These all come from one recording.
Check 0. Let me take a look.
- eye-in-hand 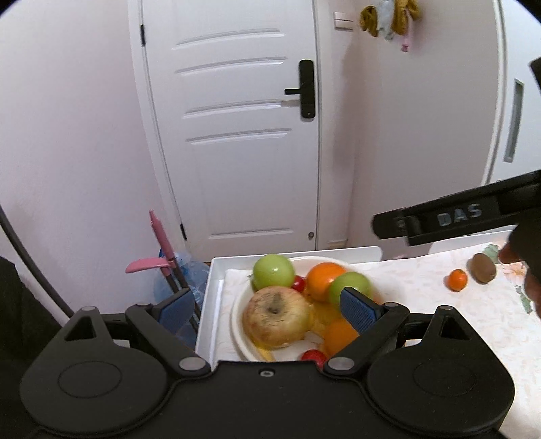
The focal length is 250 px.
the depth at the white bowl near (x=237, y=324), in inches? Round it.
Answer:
11
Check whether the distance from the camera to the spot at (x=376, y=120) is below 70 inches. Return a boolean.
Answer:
true
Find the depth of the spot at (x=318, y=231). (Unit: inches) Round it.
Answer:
56
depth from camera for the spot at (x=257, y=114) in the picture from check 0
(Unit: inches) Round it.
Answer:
41
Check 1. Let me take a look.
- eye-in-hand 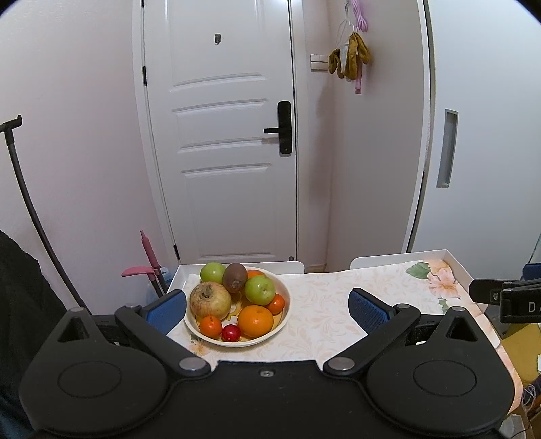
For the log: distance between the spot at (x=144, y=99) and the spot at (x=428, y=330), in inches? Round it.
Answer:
56
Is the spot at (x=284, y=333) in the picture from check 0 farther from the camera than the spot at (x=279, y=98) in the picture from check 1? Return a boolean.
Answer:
false
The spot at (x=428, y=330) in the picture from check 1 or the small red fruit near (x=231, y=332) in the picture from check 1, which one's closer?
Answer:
spot at (x=428, y=330) in the picture from check 1
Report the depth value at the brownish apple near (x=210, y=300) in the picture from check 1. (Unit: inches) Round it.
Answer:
16
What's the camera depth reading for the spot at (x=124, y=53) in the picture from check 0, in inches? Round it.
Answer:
29
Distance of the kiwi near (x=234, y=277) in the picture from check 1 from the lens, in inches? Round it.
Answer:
16
